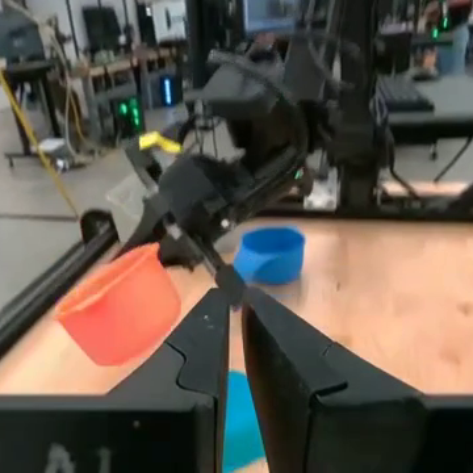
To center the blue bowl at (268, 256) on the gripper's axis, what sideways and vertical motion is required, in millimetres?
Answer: Right: 73 millimetres, down: 129 millimetres.
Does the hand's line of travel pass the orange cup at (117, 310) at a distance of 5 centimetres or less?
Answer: No.
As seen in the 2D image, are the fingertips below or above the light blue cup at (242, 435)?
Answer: Above.
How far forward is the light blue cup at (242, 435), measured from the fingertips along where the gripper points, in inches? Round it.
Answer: About 6 inches.
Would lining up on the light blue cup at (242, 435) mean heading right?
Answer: Yes.
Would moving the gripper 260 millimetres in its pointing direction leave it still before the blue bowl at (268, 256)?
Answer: Yes.
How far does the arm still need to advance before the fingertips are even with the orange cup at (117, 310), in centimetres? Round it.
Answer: About 15 centimetres.
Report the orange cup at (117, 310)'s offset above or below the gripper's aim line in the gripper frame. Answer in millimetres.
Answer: Down: 85 millimetres.
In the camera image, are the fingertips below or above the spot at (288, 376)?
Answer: Above.
